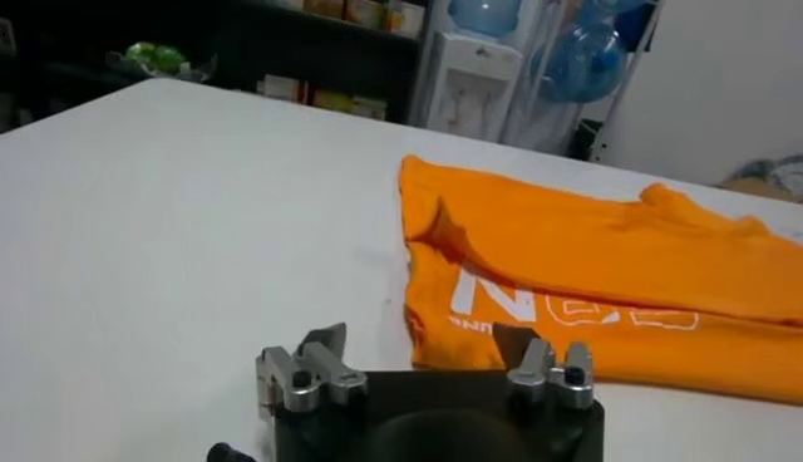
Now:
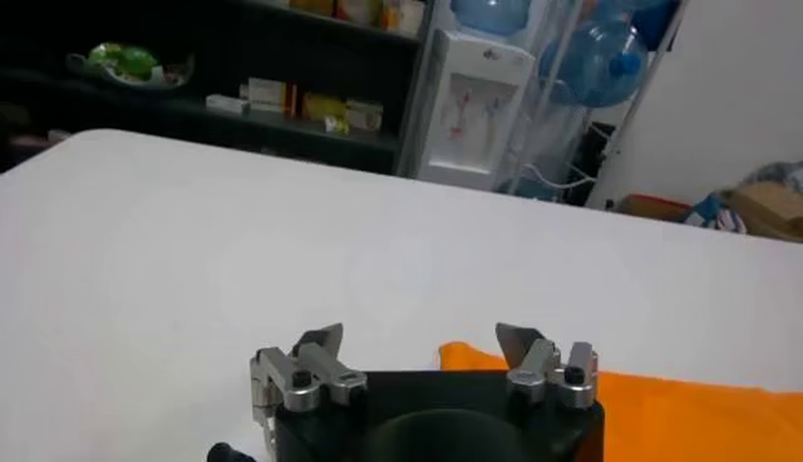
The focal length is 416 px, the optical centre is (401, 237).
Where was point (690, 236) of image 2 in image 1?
[622, 176]
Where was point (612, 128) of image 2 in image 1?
[600, 124]
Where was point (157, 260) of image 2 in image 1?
[214, 146]
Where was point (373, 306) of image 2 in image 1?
[360, 180]
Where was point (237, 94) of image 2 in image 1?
[255, 90]
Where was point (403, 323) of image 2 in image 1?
[380, 189]
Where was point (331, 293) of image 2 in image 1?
[332, 171]
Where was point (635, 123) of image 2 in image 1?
[618, 118]
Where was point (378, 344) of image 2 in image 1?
[361, 195]
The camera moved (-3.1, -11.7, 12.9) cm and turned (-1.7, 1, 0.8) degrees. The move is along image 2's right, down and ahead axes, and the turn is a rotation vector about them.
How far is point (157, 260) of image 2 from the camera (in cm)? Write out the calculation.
In image 1: (214, 146)
Lens distortion: small
Without the rotation = (214, 146) rotated by (1.7, -1, -0.8) degrees = (203, 135)
Disparity in y = 135 - 260 = -125 px
Pixels from centre = 135 - 237 = -102 px
Depth = (focal length * move down - pixels from centre * move ahead) / disparity = (416 * (-11.7) - (-102) * 12.9) / (-125) = (-4867.2 - (-1315.8)) / (-125) = -3551.4 / (-125) = 28.4 cm
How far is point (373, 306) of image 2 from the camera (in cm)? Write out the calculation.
In image 1: (360, 180)
Lens distortion: small
Without the rotation = (360, 180) rotated by (1.7, -1, -0.8) degrees = (352, 168)
Disparity in y = 168 - 306 = -138 px
Pixels from centre = 168 - 237 = -69 px
Depth = (focal length * move down - pixels from centre * move ahead) / disparity = (416 * (-11.7) - (-69) * 12.9) / (-138) = (-4867.2 - (-890.1)) / (-138) = -3977.1 / (-138) = 28.8 cm
